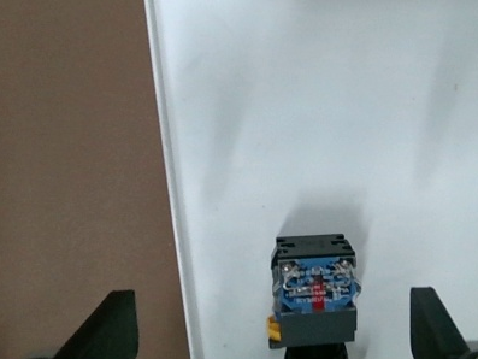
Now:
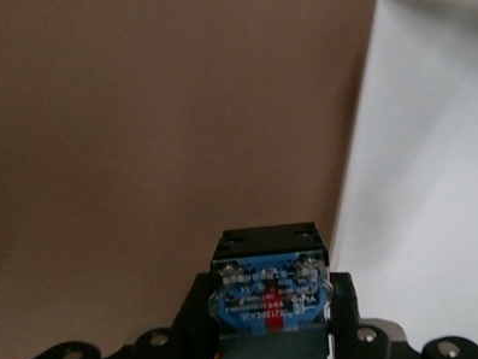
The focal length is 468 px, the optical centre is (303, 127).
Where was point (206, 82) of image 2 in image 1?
[34, 92]
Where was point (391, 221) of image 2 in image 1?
[237, 182]
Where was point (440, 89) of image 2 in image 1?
[244, 23]
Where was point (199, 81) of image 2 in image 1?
[25, 93]
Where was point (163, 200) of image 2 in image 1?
[25, 233]
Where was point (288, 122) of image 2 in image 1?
[136, 112]
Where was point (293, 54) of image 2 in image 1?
[120, 39]
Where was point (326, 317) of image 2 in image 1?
on the gripper
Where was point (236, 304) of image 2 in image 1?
moved
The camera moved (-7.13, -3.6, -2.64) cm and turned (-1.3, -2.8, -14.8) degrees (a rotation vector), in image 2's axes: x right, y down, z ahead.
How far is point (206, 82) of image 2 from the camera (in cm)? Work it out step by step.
Same point in image 1: (34, 92)
Lens distortion: small
Without the rotation = (34, 92) rotated by (1.3, 2.8, 14.8) degrees = (81, 19)
Disparity in x = 81 − 206 = -125 px
Pixels from centre = 81 − 303 = -222 px
Depth = (focal length × move right − pixels from centre × move ahead) / disparity = (468 × (-7.13) − (-222) × (-2.64)) / (-125) = (-3336.84 − 586.08) / (-125) = -3922.92 / (-125) = 31.4 cm
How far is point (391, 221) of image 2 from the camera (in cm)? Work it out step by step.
Same point in image 1: (237, 182)
Lens distortion: small
Without the rotation = (237, 182) rotated by (1.3, 2.8, 14.8) degrees = (250, 155)
Disparity in x = 250 − 391 = -141 px
Pixels from centre = 250 − 303 = -53 px
Depth = (focal length × move right − pixels from centre × move ahead) / disparity = (468 × (-7.13) − (-53) × (-2.64)) / (-141) = (-3336.84 − 139.92) / (-141) = -3476.76 / (-141) = 24.7 cm
